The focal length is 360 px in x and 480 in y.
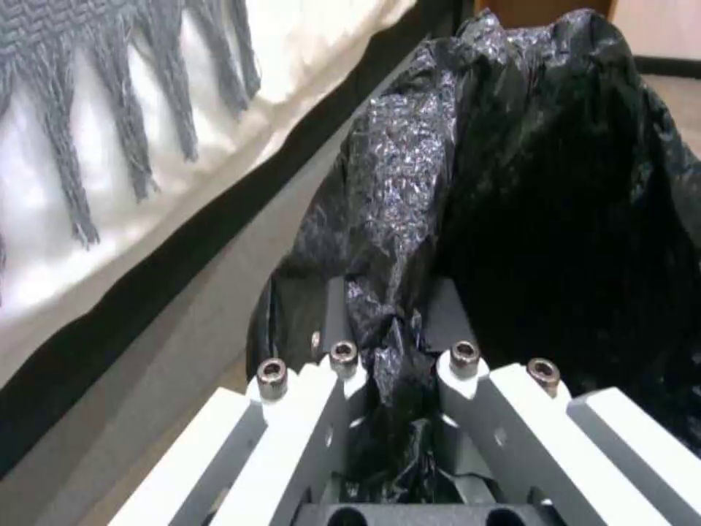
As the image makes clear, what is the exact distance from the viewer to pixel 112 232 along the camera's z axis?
0.283 meters

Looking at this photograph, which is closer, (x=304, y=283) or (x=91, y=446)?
(x=304, y=283)

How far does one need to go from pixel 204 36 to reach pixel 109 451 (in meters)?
0.392

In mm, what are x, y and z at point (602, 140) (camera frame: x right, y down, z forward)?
(117, -44, 167)

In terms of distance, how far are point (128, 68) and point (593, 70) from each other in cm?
30.7

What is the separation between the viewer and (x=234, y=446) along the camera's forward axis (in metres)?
0.080

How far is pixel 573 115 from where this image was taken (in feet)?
0.525

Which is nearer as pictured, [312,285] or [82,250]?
[312,285]

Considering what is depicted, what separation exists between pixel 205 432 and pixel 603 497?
0.076m

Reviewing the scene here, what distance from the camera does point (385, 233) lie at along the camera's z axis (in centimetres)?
11.1

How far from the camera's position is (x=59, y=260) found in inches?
10.03

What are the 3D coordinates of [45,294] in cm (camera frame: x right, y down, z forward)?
(-21.5, 1.4, 25.1)

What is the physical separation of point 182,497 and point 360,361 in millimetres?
48

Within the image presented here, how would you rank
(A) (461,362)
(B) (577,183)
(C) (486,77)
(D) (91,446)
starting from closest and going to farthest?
(A) (461,362), (C) (486,77), (B) (577,183), (D) (91,446)

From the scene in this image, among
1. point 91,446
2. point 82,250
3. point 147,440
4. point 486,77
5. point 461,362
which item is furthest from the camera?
point 147,440

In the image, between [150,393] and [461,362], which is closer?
[461,362]

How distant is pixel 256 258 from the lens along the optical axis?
55.9cm

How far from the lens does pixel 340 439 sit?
9.1 cm

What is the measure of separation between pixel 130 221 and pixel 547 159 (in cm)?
30.3

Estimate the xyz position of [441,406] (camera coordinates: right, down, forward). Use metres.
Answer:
(0.024, 0.028, 0.095)

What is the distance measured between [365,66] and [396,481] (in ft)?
2.309

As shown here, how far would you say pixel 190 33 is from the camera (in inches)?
12.39

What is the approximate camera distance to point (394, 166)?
123 mm
